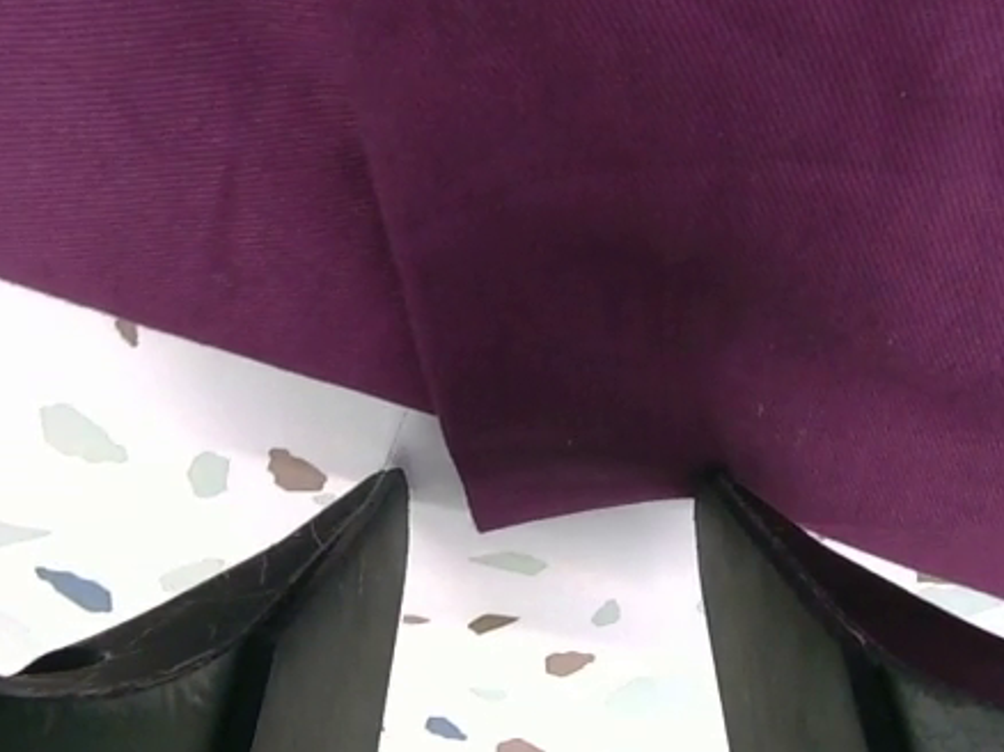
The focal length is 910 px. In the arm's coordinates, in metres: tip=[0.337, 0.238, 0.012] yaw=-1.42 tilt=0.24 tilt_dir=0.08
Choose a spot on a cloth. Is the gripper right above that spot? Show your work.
Cloth: at (824, 159)
Where the gripper would land: (550, 494)
Error right in the picture ≈ 0.033 m
Error up in the picture ≈ 0.060 m
Picture right, in the arm's axes = (cos(yaw), sin(yaw)) = (cos(-1.42), sin(-1.42)) = (0.150, -0.989)
Picture up, in the arm's axes = (-sin(yaw), cos(yaw)) = (0.989, 0.150)
Move = error right × picture right + error up × picture up = 0.033 × (0.150, -0.989) + 0.060 × (0.989, 0.150) = (0.064, -0.024) m
Goal = tip + move = (0.337, 0.238) + (0.064, -0.024) = (0.401, 0.214) m
Distance to move = √(0.064² + (-0.024)²) = 0.068 m
Lined up (within 0.02 m)? 0.068 ≥ 0.02, so no
